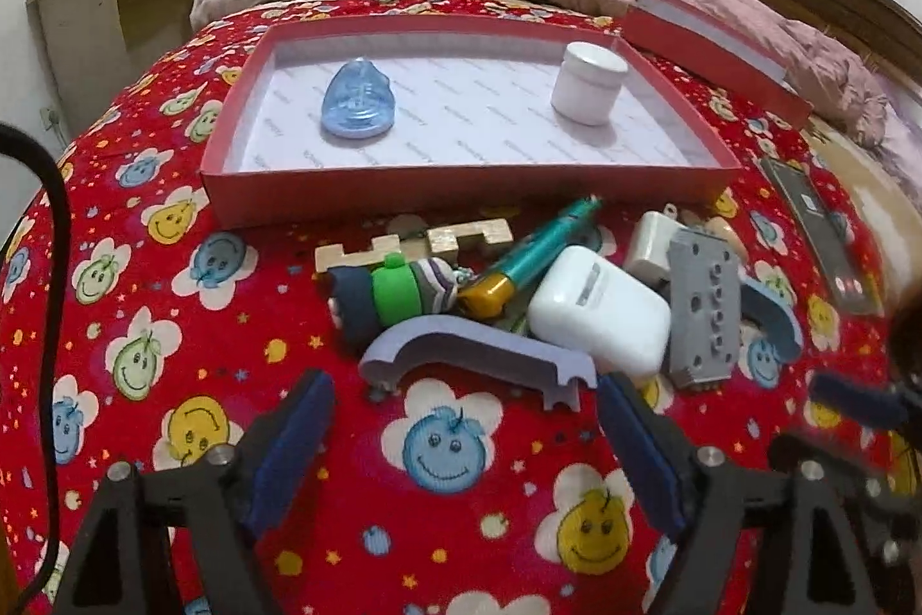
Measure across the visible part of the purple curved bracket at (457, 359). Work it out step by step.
Actual size ≈ 7.4 cm
Edges: (362, 355), (594, 367)
Size in the image = √((594 − 362)² + (367 − 355)²) = 232 px
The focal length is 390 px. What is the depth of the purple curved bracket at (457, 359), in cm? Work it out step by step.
Distance = focal length × actual size ÷ size in the image = 390 × 7.4 ÷ 232 = 12.4 cm
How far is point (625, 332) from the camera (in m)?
0.13
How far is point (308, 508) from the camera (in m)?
0.10
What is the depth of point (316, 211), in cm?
15.8
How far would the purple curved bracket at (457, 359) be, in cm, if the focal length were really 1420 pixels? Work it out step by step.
Distance = focal length × actual size ÷ size in the image = 1420 × 7.4 ÷ 232 = 45.3 cm
